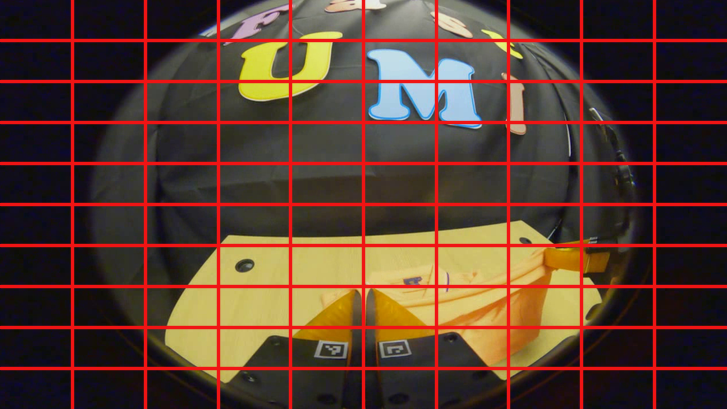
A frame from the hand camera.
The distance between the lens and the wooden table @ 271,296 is 0.30 m.
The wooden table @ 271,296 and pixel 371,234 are 0.36 m apart.
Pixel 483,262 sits 0.38 m from the camera.
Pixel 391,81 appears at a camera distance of 0.40 m.
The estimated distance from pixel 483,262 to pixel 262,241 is 0.64 m.
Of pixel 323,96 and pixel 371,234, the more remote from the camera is pixel 371,234.
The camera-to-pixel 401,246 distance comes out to 0.48 m.
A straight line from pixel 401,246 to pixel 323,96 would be 0.52 m long.
